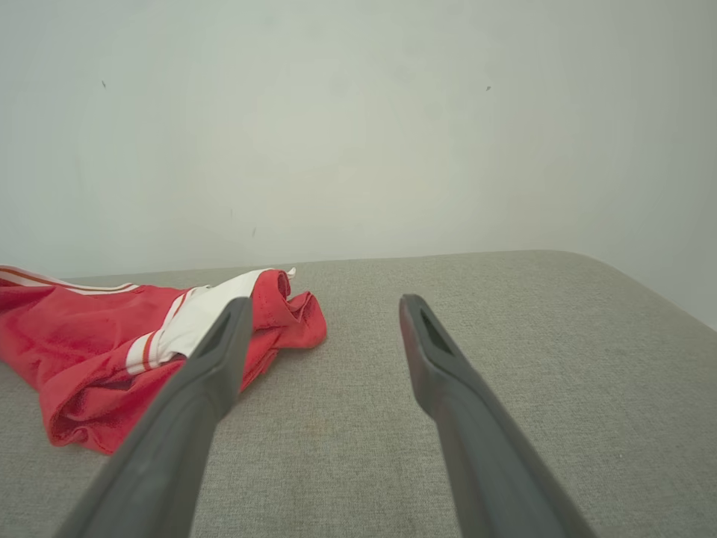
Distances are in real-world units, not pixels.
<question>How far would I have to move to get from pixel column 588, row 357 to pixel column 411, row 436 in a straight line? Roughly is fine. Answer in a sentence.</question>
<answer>distance from pixel column 588, row 357 to pixel column 411, row 436 is roughly 166 millimeters</answer>
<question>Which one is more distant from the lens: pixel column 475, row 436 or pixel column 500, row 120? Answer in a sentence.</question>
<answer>Comparing how far pixel column 475, row 436 and pixel column 500, row 120 are from the camera, the farther is pixel column 500, row 120.</answer>
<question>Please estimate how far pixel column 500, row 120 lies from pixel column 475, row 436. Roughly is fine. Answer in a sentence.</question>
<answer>The 3D distance between pixel column 500, row 120 and pixel column 475, row 436 comes to 610 millimeters.</answer>
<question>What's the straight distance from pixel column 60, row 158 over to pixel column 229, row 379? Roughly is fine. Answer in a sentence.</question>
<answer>The distance separating pixel column 60, row 158 and pixel column 229, row 379 is roughly 692 millimeters.</answer>
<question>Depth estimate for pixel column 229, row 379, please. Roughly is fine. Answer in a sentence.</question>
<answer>Along the camera's viewing axis, pixel column 229, row 379 is 81 millimeters out.</answer>
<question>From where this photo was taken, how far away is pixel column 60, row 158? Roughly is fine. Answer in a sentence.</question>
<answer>From where the picture was taken, pixel column 60, row 158 is about 565 millimeters away.</answer>
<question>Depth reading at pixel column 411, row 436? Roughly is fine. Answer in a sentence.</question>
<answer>From the lens, pixel column 411, row 436 is about 221 millimeters away.</answer>
